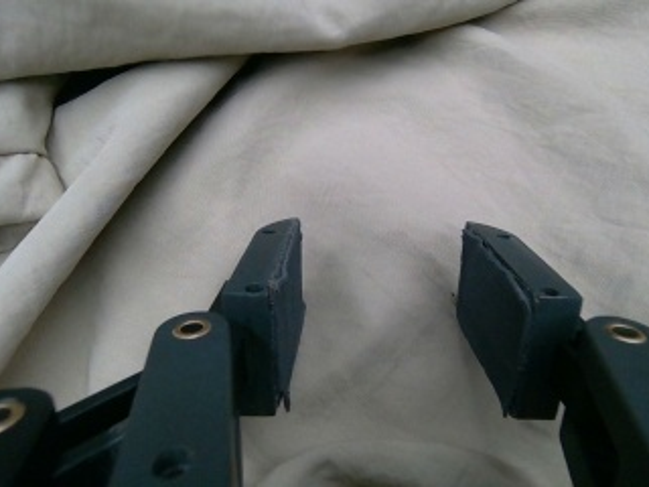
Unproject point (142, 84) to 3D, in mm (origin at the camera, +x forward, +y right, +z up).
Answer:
(127, -51, 45)

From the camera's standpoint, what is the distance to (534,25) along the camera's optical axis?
0.16 meters

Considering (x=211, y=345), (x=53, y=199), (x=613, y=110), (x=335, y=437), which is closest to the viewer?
(x=211, y=345)

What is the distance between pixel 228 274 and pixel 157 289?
0.058 feet

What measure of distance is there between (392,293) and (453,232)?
2.1 centimetres

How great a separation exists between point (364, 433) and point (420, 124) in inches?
3.62

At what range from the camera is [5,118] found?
13.2 centimetres

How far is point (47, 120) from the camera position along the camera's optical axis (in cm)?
12.8

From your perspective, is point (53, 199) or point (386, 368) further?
point (53, 199)

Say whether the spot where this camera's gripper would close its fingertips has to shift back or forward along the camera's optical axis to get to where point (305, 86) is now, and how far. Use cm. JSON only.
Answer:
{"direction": "forward", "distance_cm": 2.8}

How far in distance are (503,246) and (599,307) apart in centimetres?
3.5

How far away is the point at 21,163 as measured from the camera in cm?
12.7

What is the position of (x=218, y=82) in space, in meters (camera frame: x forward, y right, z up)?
(0.135, -0.032, 0.049)

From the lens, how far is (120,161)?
10.9 centimetres

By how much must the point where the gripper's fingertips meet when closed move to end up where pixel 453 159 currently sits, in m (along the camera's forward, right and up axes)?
(0.018, 0.024, 0.032)

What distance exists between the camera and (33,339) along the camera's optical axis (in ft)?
0.33

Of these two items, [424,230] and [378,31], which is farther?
[378,31]

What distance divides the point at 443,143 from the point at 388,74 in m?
0.04

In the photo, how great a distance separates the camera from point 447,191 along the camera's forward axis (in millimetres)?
115

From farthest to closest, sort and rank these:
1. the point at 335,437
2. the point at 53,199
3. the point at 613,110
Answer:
1. the point at 613,110
2. the point at 53,199
3. the point at 335,437

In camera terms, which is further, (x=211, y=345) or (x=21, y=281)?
(x=21, y=281)

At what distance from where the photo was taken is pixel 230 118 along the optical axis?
0.13 m

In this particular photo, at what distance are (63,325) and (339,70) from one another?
0.11m

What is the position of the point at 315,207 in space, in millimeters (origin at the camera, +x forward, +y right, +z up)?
(107, -2, 9)

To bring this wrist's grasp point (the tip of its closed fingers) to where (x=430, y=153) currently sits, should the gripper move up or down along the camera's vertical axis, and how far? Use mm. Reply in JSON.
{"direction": "up", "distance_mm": 34}

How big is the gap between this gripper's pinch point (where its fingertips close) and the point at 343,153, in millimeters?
32

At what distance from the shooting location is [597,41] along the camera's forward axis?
0.16m
